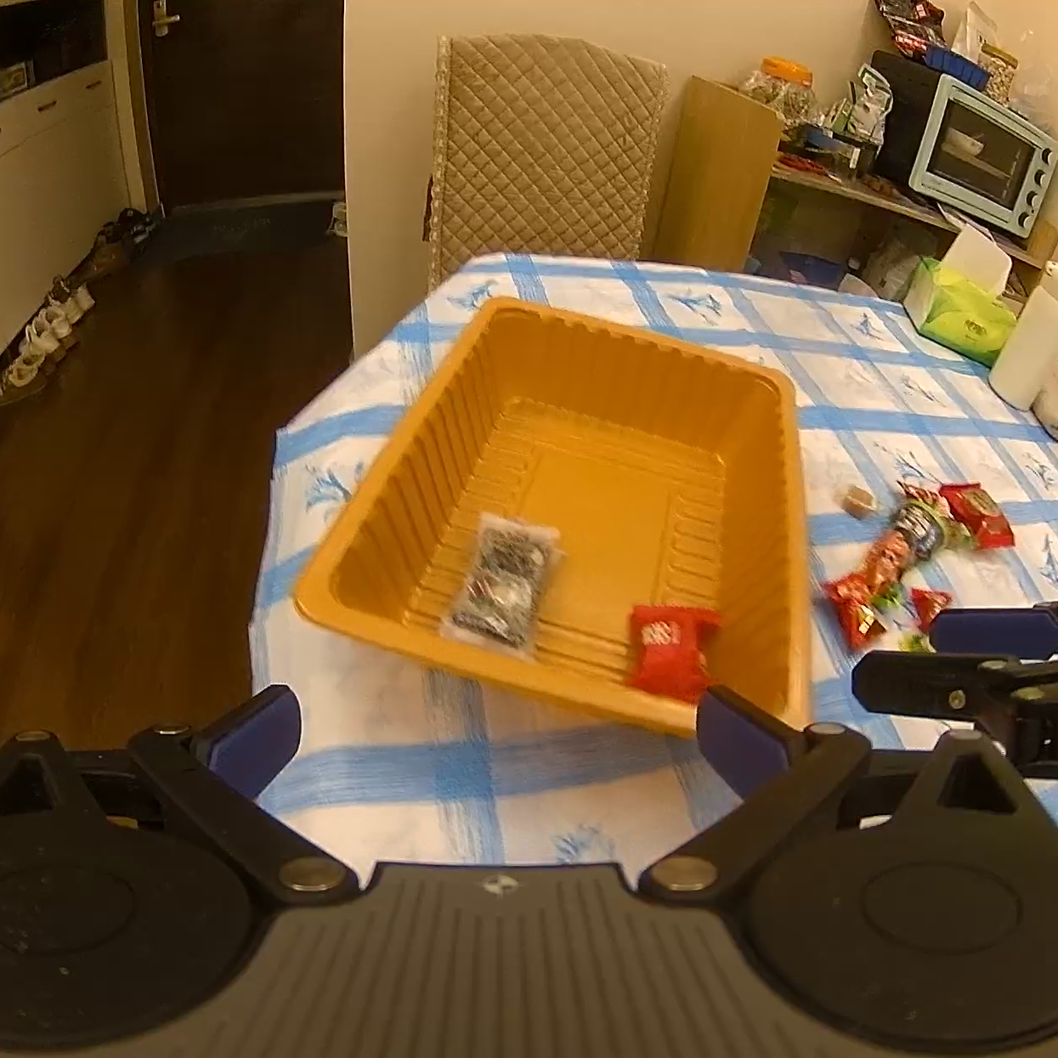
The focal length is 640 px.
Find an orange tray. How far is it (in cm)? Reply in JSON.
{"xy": [659, 450], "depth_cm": 41.1}
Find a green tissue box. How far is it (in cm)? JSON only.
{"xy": [951, 312], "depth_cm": 57.6}
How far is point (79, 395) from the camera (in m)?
1.549
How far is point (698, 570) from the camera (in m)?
0.346
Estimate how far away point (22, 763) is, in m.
0.070
